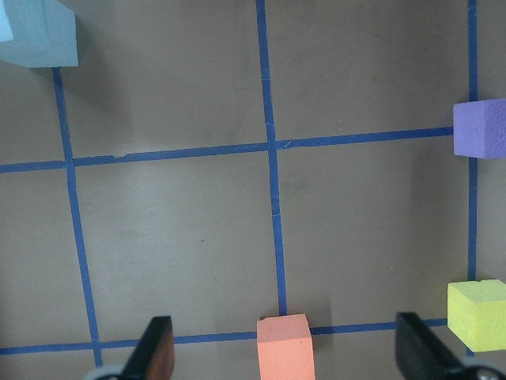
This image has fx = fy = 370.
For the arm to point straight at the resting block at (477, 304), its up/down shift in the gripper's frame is 9.4 cm down.
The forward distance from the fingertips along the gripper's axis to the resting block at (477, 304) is 23.4 cm.
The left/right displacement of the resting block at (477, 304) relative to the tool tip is 23.2 cm right.
